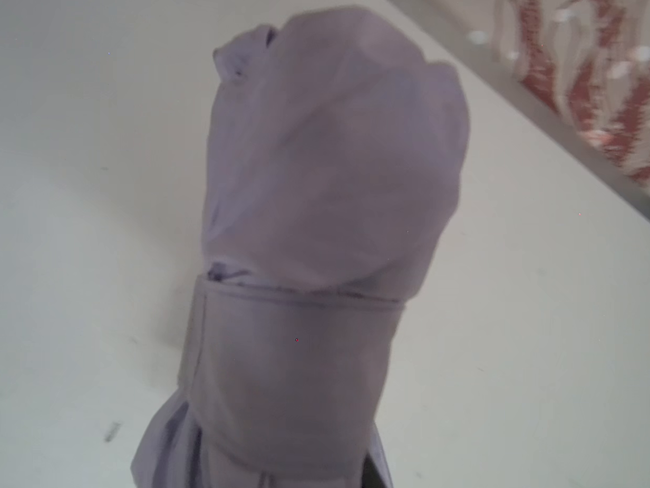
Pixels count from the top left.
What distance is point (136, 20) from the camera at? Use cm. 17.5 centimeters
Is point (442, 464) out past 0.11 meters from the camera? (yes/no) Yes
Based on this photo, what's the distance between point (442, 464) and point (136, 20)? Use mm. 280 millimeters
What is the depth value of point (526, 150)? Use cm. 25.4 centimeters
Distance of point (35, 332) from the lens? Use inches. 5.7 inches
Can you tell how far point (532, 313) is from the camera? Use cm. 24.1 centimeters
